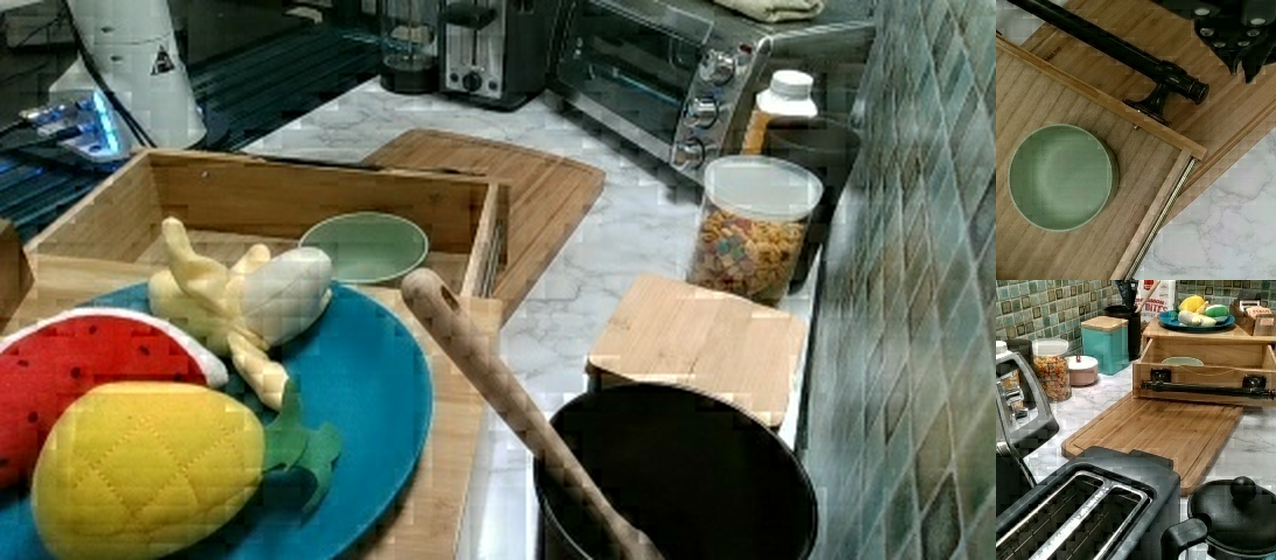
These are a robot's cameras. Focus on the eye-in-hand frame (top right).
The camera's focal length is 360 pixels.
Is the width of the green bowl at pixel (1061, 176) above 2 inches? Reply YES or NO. YES
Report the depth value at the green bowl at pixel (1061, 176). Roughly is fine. From the lens, the green bowl at pixel (1061, 176) is about 17 inches away.
